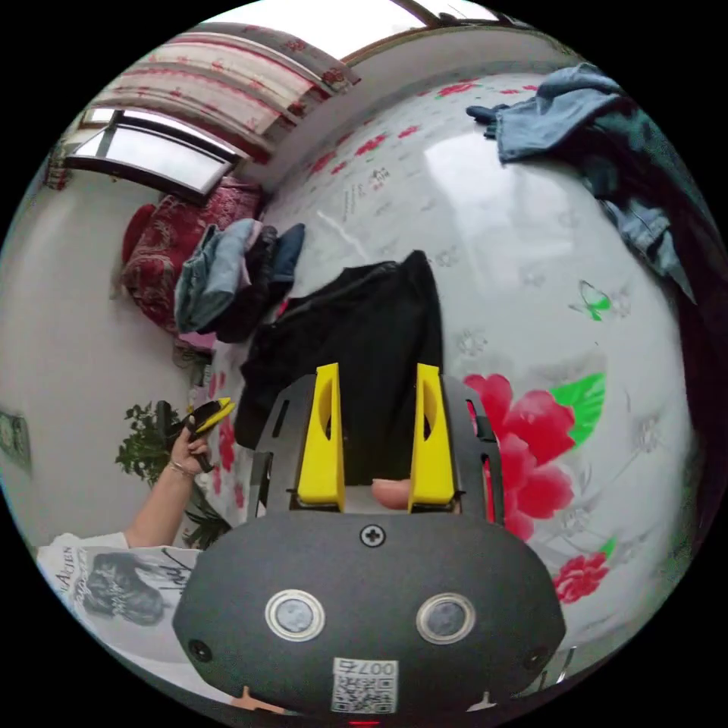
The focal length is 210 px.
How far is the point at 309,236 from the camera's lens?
694 millimetres

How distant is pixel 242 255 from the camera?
1.812ft

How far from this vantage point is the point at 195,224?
3.246ft

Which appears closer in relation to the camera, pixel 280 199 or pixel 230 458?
pixel 230 458

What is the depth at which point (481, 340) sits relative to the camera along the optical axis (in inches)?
10.50

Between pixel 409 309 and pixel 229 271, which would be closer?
pixel 409 309

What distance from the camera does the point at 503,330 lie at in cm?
25.0

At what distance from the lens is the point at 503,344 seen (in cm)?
24.7

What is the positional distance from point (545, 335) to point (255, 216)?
1940mm

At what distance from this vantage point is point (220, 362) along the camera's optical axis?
1023mm

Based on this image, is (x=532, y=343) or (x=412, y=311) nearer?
(x=532, y=343)

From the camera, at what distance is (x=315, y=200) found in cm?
77.1

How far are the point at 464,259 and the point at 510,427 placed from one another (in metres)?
0.27

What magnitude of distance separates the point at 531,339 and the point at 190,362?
6.484ft

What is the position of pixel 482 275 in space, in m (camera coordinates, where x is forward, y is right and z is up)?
(0.280, 0.188, 0.145)

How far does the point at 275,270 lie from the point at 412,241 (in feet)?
1.62

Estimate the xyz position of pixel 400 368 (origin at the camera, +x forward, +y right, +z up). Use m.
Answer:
(0.300, 0.055, 0.002)

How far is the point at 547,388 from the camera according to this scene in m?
0.20

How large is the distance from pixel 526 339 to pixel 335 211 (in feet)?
2.35

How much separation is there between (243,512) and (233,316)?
714 millimetres

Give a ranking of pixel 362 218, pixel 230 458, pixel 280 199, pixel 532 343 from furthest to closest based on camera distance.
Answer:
1. pixel 280 199
2. pixel 230 458
3. pixel 362 218
4. pixel 532 343

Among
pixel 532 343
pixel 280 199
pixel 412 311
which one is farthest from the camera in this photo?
pixel 280 199

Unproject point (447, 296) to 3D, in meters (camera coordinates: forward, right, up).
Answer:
(0.313, 0.139, 0.117)
